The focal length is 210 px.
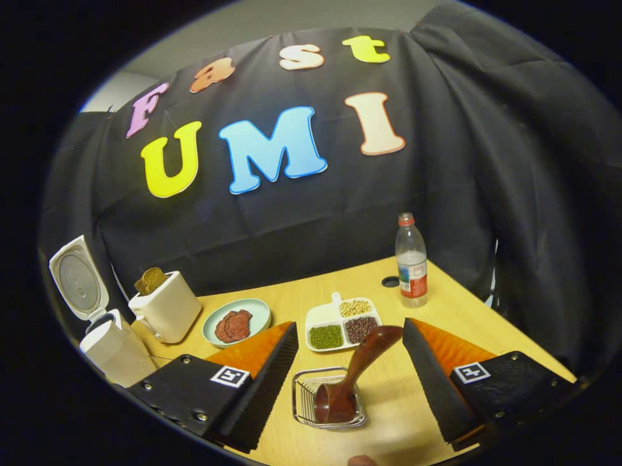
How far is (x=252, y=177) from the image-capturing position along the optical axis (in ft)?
2.23

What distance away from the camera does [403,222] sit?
0.36 metres

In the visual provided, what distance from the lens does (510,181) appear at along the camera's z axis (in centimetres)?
37.2

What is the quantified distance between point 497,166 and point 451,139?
0.700ft

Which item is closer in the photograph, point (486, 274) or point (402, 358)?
point (402, 358)

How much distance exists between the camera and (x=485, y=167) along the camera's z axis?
452 millimetres

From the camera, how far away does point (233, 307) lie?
1.835ft

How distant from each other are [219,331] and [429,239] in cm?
77.2

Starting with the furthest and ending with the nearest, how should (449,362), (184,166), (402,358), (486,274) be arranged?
1. (184,166)
2. (486,274)
3. (402,358)
4. (449,362)

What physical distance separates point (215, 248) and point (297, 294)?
391mm

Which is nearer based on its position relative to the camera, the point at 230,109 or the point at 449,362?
the point at 449,362

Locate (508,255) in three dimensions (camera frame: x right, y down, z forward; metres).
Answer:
(0.608, 0.081, 0.428)

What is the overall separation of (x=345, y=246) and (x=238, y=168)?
0.49 metres

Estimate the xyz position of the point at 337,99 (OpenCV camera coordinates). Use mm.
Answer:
(70, -546, 605)

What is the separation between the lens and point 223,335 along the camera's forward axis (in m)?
0.43

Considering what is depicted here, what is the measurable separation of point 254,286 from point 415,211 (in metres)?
0.69

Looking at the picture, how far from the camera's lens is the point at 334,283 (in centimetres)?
59.2

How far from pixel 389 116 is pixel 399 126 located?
5.7 cm

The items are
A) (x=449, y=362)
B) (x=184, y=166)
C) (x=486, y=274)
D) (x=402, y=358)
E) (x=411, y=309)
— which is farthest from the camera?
(x=184, y=166)

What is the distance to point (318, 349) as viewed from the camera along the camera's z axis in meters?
0.34

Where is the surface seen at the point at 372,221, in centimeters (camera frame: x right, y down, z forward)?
(21.1, -4.5, 69.2)

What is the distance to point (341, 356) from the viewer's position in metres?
0.32
